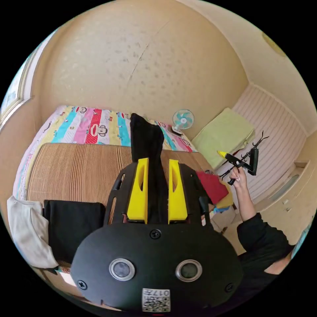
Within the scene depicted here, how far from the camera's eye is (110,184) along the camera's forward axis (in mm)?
532

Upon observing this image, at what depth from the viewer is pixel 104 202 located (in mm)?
419
